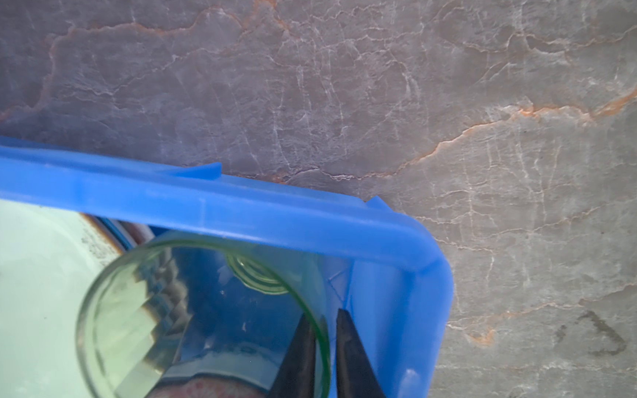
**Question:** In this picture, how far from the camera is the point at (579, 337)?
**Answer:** 17.7 cm

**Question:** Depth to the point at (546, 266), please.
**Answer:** 16.7 cm

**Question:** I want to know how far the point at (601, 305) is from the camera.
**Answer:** 17.1 cm

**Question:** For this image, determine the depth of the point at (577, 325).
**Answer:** 17.5 cm

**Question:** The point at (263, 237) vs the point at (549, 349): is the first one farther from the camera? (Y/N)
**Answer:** N

